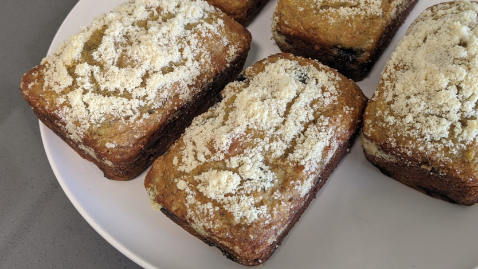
Depth order question: does the point at (x=20, y=9) come after the white ceramic plate near (x=353, y=204) going away from the camera? Yes
Next: the mini loaf near (x=136, y=79) or the point at (x=7, y=24), which is closer to the camera? Reply in plain English. The mini loaf near (x=136, y=79) is closer.
I'd like the distance from the camera to the point at (x=448, y=36). Reply in plain English. Roughly 339 millimeters.
distance from camera to the point at (x=78, y=133)? Reply in plain English. Estimated at 334 millimeters.
Tell me the distance between the point at (x=20, y=9) and the point at (x=78, y=133). Reply in plain English. Somewhere around 176 millimeters.
